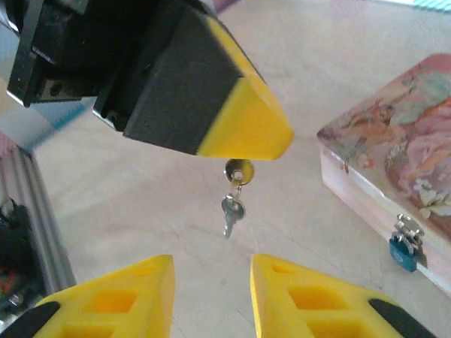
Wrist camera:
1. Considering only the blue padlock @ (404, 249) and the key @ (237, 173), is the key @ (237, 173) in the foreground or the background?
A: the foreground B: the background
A
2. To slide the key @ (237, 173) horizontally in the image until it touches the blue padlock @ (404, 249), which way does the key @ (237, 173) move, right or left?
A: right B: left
A
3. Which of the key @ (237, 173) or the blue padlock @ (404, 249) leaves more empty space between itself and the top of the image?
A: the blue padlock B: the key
A
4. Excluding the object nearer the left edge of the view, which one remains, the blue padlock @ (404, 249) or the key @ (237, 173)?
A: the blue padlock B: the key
A
